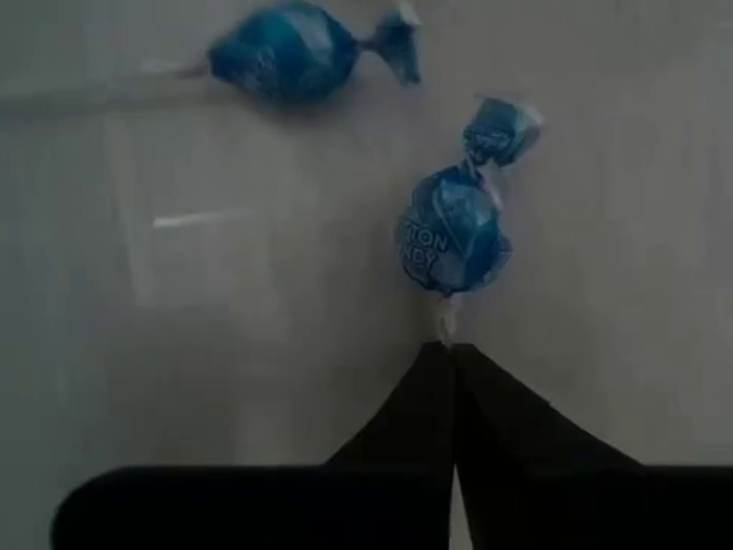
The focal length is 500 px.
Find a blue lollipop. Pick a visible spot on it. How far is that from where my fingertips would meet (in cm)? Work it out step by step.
Where the fingertips would meet: pixel (451, 363), depth ≈ 10.9 cm
Blue lollipop: pixel (286, 55), depth ≈ 9.0 cm
Forward = object depth − fingertip depth = 9.0 − 10.9 = -1.9 cm
Right of the fingertips ≈ -3.2 cm
Down from the fingertips ≈ -5.9 cm
Distance = √(forward² + right² + down²) = √((-1.9)² + (-3.2)² + (-5.9)²) = 7.0 cm
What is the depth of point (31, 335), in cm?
9.8
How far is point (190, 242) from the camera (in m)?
0.100
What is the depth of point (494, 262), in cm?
9.0
